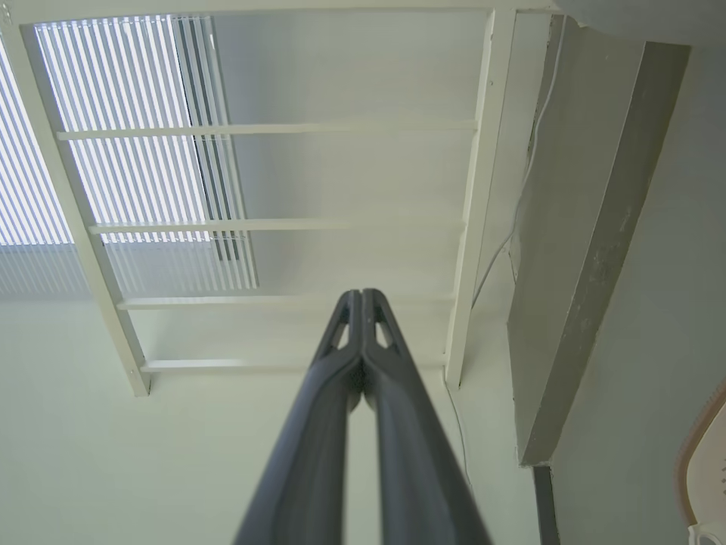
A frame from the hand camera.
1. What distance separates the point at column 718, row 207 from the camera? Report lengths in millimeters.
488
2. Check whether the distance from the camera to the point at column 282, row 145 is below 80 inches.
yes
